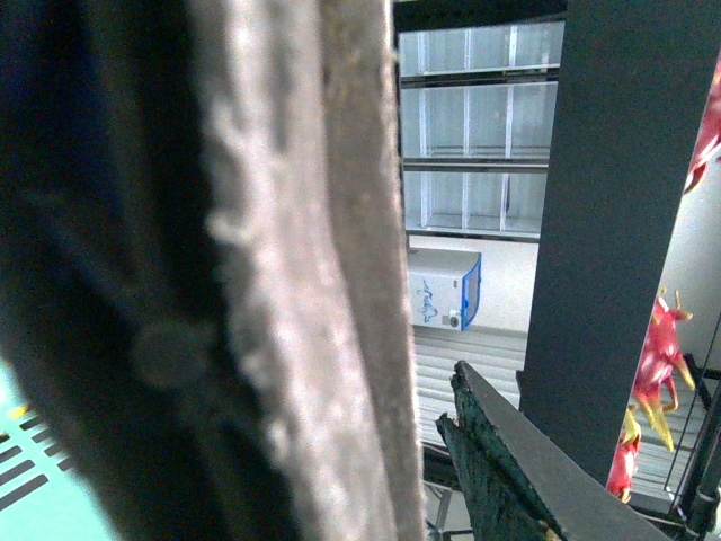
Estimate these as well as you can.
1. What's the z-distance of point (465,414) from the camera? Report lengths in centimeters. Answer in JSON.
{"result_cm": 8.8}
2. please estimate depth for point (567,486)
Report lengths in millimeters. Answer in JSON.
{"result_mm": 65}
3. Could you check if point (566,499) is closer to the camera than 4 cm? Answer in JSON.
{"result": false}
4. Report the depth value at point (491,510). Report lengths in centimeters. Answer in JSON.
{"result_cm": 7.7}
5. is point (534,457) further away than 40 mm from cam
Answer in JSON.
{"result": true}
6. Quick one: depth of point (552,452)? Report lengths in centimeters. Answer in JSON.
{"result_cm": 7.2}
